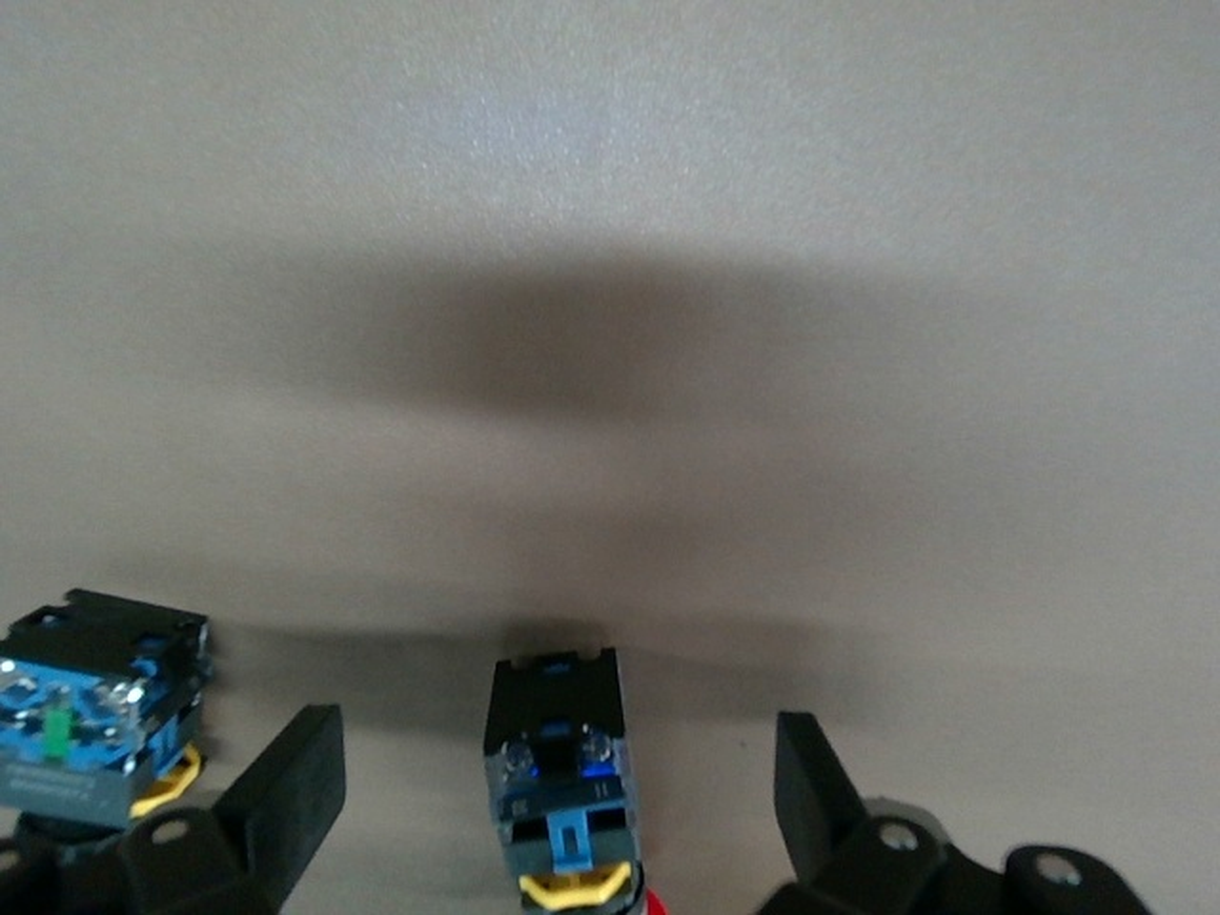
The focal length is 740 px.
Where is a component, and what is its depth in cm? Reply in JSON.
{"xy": [103, 675], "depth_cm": 15.1}
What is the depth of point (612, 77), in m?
0.14
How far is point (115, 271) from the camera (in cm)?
15.2
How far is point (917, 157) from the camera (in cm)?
14.4
